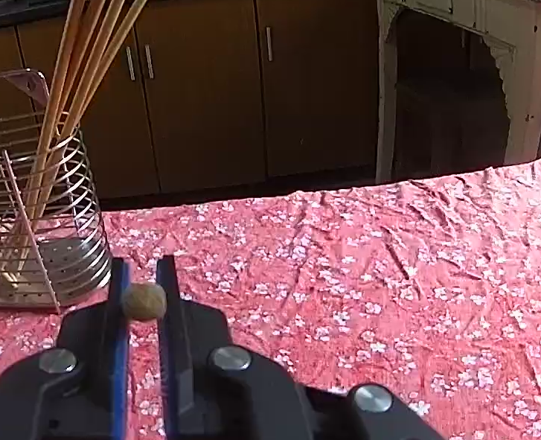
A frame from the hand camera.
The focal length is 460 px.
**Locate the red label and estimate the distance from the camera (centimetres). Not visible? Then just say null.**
null

**is there a red flowered cloth here
Answer yes or no.**
Yes.

**What depth would a depth sensor at the camera report for the spot at (18,430)? (Unit: centimetres) Round it. Digits only.**
6

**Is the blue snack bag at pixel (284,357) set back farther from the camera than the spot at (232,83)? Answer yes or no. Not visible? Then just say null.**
null

**The spot at (385,357) is how far from the camera? (Unit: centimetres) Round it. Digits only.**
29

